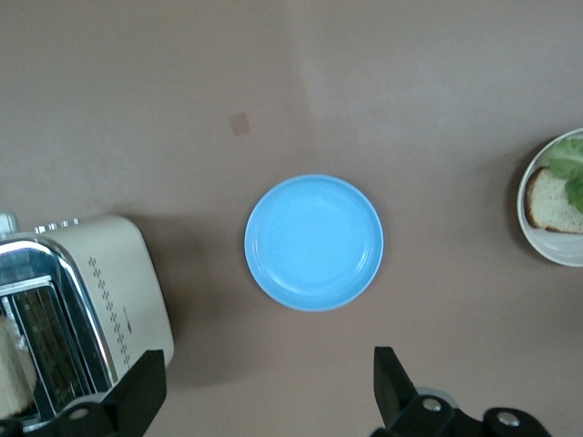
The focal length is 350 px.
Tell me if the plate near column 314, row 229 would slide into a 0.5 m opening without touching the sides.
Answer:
Yes
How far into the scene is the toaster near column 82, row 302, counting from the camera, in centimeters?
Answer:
~35.7 cm
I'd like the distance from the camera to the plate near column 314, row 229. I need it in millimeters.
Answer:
~518 mm
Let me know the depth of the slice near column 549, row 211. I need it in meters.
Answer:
~0.504 m
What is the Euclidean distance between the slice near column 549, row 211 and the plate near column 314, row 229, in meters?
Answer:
~0.340 m
